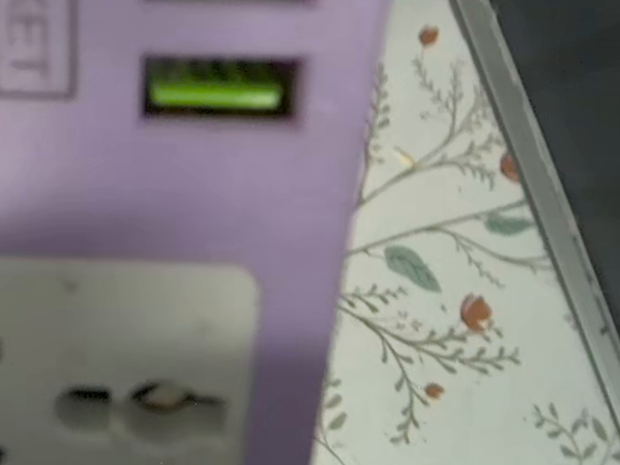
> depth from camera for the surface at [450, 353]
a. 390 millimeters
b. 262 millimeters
b. 262 millimeters
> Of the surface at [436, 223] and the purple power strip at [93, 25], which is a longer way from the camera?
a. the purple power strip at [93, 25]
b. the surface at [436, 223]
b. the surface at [436, 223]
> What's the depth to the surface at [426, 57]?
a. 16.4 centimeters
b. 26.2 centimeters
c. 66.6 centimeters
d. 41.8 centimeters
b. 26.2 centimeters
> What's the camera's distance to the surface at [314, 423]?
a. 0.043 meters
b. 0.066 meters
b. 0.066 meters
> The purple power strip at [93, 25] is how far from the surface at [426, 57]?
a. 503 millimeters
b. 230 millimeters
b. 230 millimeters
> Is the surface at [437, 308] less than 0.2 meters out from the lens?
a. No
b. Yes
a. No
